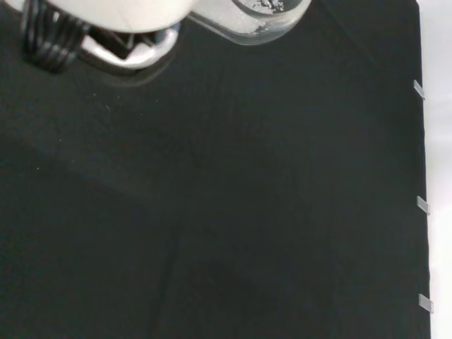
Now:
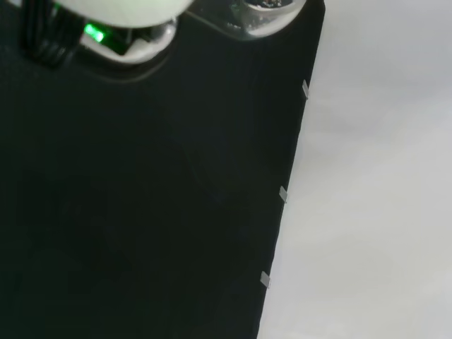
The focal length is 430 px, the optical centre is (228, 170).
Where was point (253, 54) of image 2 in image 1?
[348, 65]
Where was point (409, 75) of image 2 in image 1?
out of view
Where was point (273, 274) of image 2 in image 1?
[435, 295]
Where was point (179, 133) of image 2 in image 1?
[286, 155]
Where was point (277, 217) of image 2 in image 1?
[422, 231]
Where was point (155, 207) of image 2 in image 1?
[277, 233]
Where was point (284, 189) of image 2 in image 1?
[423, 199]
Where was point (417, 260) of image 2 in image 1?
out of view
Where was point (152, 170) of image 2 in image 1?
[265, 195]
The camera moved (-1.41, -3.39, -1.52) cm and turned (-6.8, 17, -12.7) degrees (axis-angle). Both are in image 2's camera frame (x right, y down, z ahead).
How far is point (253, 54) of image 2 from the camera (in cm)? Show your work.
In image 1: (348, 65)
Lens distortion: small
Without the rotation = (348, 65) rotated by (6.8, -17, 12.7) degrees = (245, 30)
Shift in y = 30 - 54 = -24 px
Pixels from centre = 30 - 170 = -140 px
Depth = (focal length * move down - pixels from centre * move ahead) / shift = (430 * (-3.39) - (-140) * (-1.52)) / (-24) = (-1457.7 - 212.8) / (-24) = -1670.5 / (-24) = 69.6 cm
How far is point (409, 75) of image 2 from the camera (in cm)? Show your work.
In image 1: out of view, so can't triangulate
Depth by eye ≈ 85.7 cm
